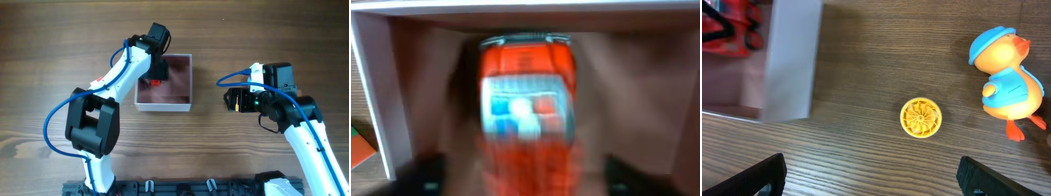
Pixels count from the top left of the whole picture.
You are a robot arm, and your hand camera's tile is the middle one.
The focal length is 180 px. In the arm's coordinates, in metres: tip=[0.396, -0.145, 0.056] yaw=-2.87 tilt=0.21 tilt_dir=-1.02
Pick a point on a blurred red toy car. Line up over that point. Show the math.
Blurred red toy car: pixel (526, 103)
Spot straight below the gripper: (524, 156)
Error right in the image ≈ 0.001 m
Error up in the image ≈ 0.031 m
Image right, in the arm's axes = (cos(yaw), sin(yaw)) = (cos(-2.87), sin(-2.87)) = (-0.963, -0.268)
Image up, in the arm's axes = (-sin(yaw), cos(yaw)) = (0.268, -0.963)
Move = error right × image right + error up × image up = 0.001 × (-0.963, -0.268) + 0.031 × (0.268, -0.963) = (0.007, -0.030) m
Target = tip + move = (0.396, -0.145) + (0.007, -0.030) = (0.403, -0.175) m
Distance to move = √(0.007² + (-0.030)²) = 0.031 m
Lined up before the move (within 0.02 m)? 0.031 ≥ 0.02, so no
